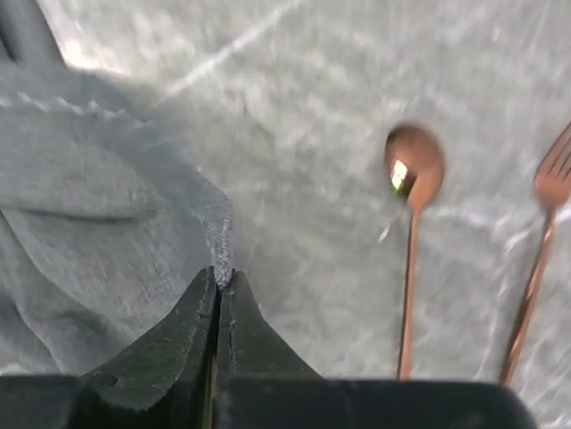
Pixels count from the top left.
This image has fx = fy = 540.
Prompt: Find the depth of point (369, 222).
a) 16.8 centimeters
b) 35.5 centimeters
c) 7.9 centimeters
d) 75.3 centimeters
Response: b) 35.5 centimeters

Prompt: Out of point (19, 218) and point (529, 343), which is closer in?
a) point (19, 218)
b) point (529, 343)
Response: a) point (19, 218)

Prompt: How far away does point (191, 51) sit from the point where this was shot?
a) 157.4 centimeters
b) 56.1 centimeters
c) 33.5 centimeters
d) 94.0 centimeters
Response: c) 33.5 centimeters

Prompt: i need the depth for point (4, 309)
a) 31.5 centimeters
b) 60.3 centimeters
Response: a) 31.5 centimeters

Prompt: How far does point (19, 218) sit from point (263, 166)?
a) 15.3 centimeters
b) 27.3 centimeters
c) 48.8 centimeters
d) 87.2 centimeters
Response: a) 15.3 centimeters

